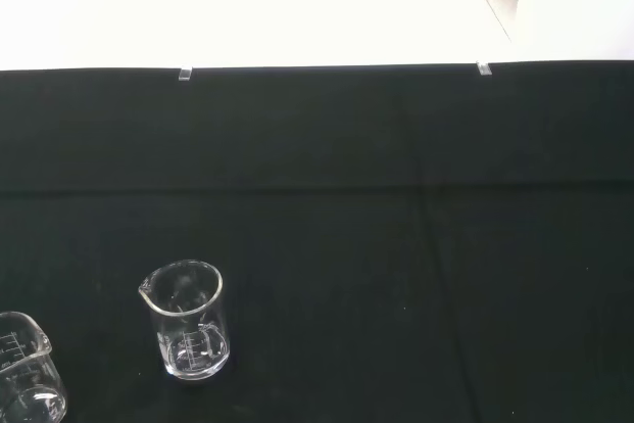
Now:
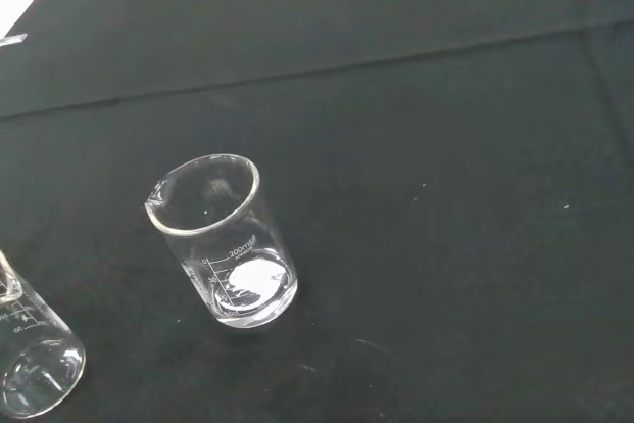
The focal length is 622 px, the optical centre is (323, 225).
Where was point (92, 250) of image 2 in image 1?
[62, 317]
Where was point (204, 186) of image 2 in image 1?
[176, 279]
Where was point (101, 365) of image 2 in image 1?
[82, 403]
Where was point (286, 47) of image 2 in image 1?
[212, 166]
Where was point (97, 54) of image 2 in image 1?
[45, 147]
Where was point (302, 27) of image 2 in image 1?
[224, 150]
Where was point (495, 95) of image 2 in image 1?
[364, 226]
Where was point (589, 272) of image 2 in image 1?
[416, 352]
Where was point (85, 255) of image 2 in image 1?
[56, 320]
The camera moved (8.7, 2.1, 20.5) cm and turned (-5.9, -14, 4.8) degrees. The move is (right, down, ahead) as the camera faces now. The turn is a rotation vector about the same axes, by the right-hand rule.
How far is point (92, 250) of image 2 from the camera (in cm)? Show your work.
Match in image 1: (62, 317)
Lens distortion: small
With the camera's turn undone = (62, 317) rotated by (5.9, 14, -4.8) degrees = (234, 262)
Disparity in x = 234 - 92 = 142 px
Pixels from centre = 234 - 323 = -89 px
Depth = (focal length * move right - pixels from centre * move ahead) / disparity = (622 * 8.7 - (-89) * 20.5) / 142 = (5411.4 - (-1824.5)) / 142 = 7235.9 / 142 = 51.0 cm
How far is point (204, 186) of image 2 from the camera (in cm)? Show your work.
Match in image 1: (176, 279)
Lens distortion: small
With the camera's turn undone = (176, 279) rotated by (5.9, 14, -4.8) degrees = (333, 219)
Disparity in x = 333 - 204 = 129 px
Pixels from centre = 333 - 323 = 10 px
Depth = (focal length * move right - pixels from centre * move ahead) / disparity = (622 * 8.7 - 10 * 20.5) / 129 = (5411.4 - 205) / 129 = 5206.4 / 129 = 40.4 cm
